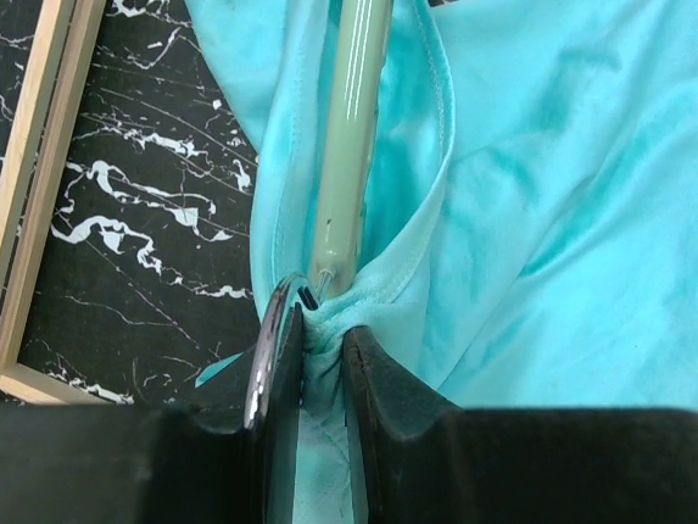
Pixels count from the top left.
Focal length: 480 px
Q: So how far away from us is the t-shirt near (557, 151) in this picture, in cm? Return JSON.
A: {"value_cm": 28.5}
Q: What distance separates the spot at pixel (199, 400) from the camera, in cm? Return JSON.
A: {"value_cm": 8.0}
Q: Compute the depth of the spot at pixel (645, 9) in camera coordinates. Give it in cm. Return JSON.
A: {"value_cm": 26.7}
Q: how far is the spot at pixel (130, 484) from the t-shirt near (557, 151) in real life
Give it in cm. Return JSON.
A: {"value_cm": 30.0}
Q: At what distance from the camera does the spot at pixel (485, 327) appear, in cm? Return JSON.
A: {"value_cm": 30.3}
Q: What's the depth to the spot at pixel (130, 484), in cm? Return JSON.
A: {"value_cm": 3.0}
Q: Would the spot at pixel (123, 17) be farther from the viewpoint than the spot at pixel (353, 148)? Return JSON.
A: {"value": true}
